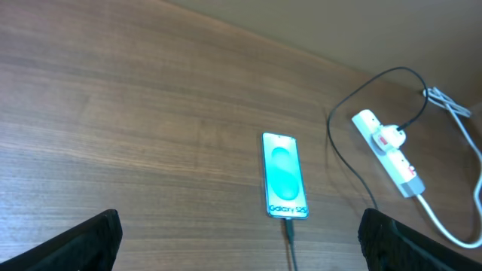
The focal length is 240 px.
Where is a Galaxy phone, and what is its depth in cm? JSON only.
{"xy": [287, 204], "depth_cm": 38.1}
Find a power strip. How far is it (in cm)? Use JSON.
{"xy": [401, 170], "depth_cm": 51.0}
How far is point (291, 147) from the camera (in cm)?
44.3
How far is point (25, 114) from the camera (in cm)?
30.7
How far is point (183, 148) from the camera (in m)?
0.37
